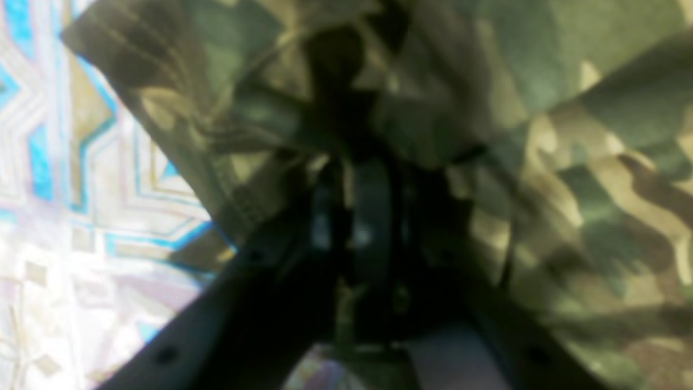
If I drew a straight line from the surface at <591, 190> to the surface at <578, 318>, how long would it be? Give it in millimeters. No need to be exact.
Approximately 34 mm
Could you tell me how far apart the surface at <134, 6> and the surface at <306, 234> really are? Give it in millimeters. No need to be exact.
Approximately 61 mm
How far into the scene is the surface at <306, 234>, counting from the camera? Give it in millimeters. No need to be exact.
Approximately 92 mm
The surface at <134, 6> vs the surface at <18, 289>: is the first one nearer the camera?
Yes
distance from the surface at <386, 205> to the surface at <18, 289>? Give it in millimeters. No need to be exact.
Approximately 129 mm
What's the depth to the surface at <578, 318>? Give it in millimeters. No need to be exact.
Approximately 106 mm
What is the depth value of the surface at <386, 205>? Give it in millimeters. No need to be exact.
Approximately 90 mm
